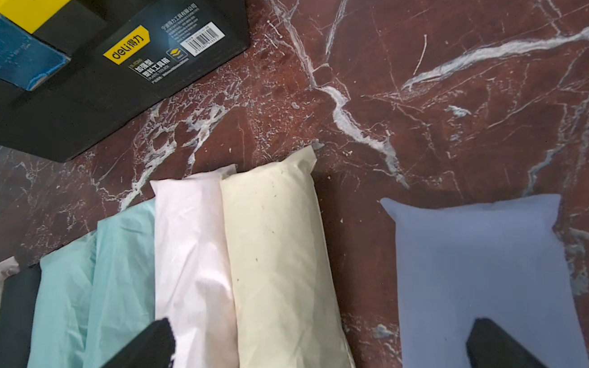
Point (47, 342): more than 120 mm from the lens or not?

yep

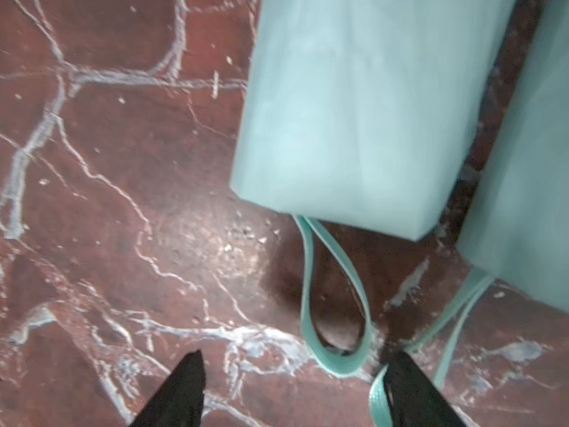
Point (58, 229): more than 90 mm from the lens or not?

yep

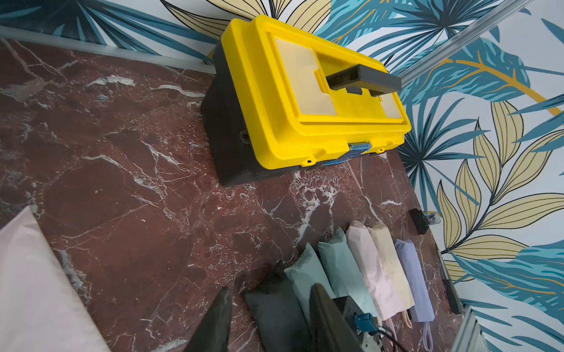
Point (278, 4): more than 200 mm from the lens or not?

yep

